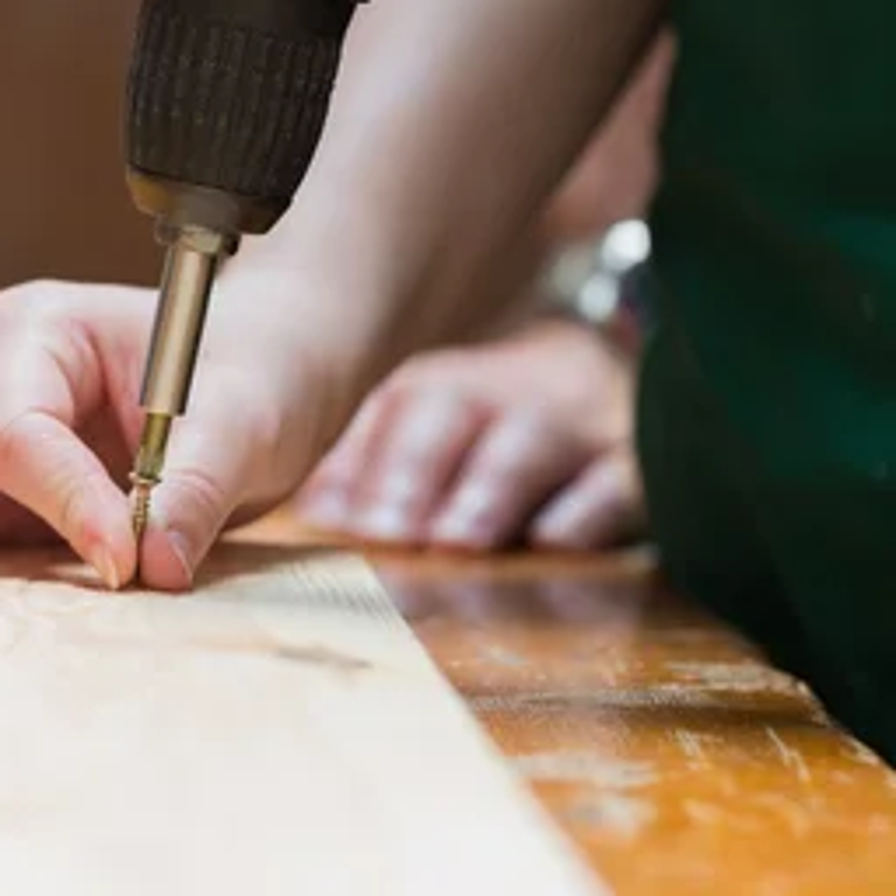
[INFO] depth at the drill bit at pixel (173, 351): 791 mm
[INFO] the drill bit at pixel (173, 351) - width: 10 mm
